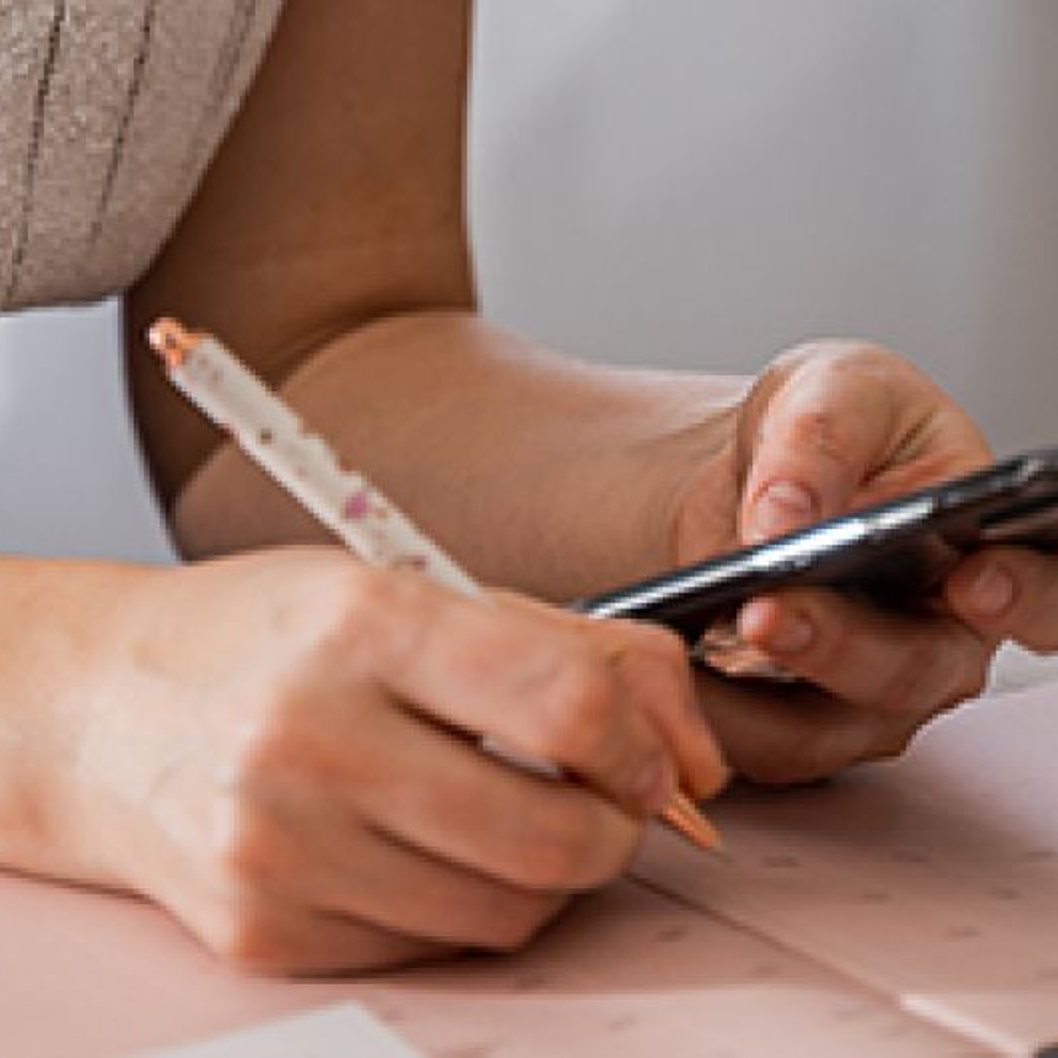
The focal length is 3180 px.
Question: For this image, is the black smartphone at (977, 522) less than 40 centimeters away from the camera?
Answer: No

